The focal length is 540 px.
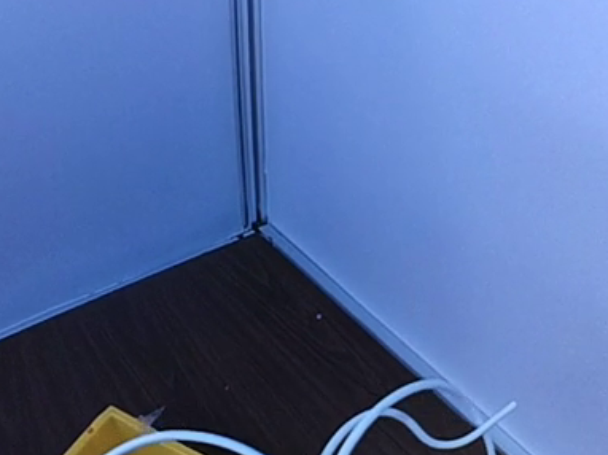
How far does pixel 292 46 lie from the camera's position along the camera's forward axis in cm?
65.7

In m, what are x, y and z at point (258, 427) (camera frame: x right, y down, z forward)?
(-0.049, 0.211, 0.546)

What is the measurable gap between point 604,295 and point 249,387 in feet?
1.266

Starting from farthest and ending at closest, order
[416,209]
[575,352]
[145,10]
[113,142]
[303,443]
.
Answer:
[113,142], [145,10], [416,209], [303,443], [575,352]

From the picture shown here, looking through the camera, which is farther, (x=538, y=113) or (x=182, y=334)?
(x=182, y=334)

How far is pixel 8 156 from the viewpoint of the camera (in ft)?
1.967

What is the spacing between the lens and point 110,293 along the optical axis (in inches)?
28.06

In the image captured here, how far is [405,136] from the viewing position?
547mm

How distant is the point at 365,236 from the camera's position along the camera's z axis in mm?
668

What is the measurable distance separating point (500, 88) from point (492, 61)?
0.024 meters

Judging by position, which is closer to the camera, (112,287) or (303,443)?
(303,443)

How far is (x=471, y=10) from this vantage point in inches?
16.60

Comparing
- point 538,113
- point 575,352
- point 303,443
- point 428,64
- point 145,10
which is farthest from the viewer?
point 145,10

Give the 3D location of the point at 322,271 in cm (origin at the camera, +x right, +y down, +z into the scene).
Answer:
(2.6, 6.2, 76.1)

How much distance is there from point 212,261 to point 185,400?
24.4 centimetres

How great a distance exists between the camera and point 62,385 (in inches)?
22.75

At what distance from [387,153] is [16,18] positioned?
448 millimetres

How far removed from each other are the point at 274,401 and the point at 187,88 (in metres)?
0.424

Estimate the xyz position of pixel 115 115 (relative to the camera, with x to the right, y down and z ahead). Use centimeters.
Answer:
(-24.3, -14.7, 66.3)

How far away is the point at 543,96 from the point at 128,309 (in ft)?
1.833

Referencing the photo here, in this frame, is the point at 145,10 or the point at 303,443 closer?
the point at 303,443

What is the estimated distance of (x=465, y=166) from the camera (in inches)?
19.42

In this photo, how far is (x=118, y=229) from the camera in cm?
75.0
